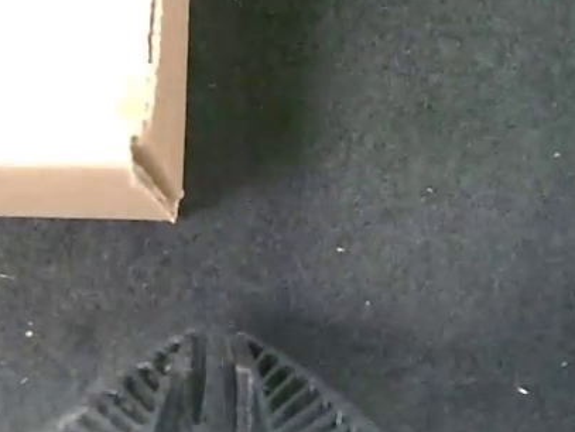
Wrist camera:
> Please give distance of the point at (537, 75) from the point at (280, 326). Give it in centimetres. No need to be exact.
8 centimeters
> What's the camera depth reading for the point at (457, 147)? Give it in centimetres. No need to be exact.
14 centimeters
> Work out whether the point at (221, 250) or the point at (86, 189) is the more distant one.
The point at (221, 250)
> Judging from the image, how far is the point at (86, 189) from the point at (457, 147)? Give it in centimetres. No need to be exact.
8 centimeters
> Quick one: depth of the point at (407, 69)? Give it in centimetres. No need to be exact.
14 centimeters
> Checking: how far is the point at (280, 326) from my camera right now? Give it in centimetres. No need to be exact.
13 centimeters
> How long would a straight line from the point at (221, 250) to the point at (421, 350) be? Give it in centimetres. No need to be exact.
5 centimeters
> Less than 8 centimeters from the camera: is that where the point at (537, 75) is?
No
